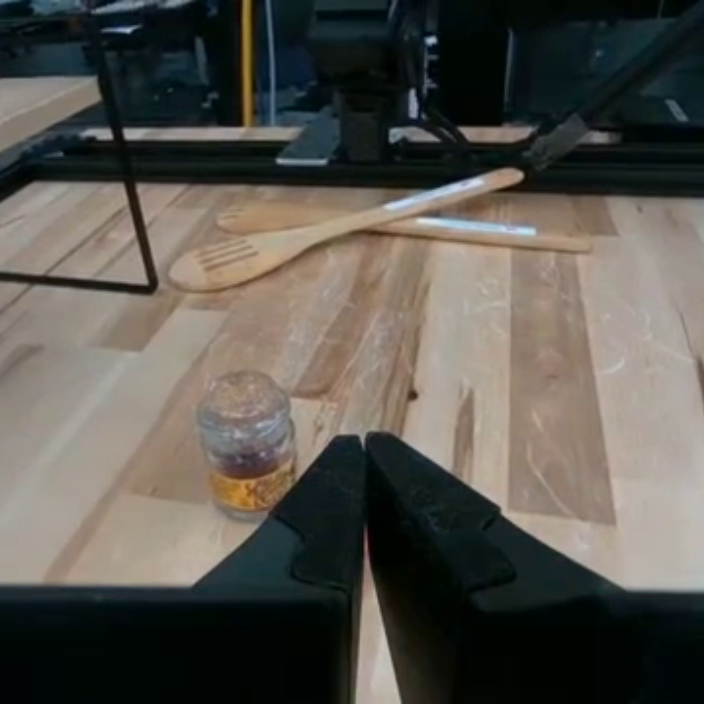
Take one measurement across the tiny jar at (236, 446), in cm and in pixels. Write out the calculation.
Physical size ≈ 3.7 cm
Edges: (205, 450), (292, 439)
Apparent size = sqrt((292 - 205)^2 + (450 - 439)^2) = 88 px
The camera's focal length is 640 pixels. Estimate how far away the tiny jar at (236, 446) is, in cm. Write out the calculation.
Depth = focal length * physical size / apparent size = 640 * 3.7 / 88 = 26.9 cm
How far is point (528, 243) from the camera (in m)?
0.467
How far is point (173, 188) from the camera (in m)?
0.640
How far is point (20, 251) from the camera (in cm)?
54.8
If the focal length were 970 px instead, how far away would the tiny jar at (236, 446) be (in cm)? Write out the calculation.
Depth = focal length * physical size / apparent size = 970 * 3.7 / 88 = 40.8 cm
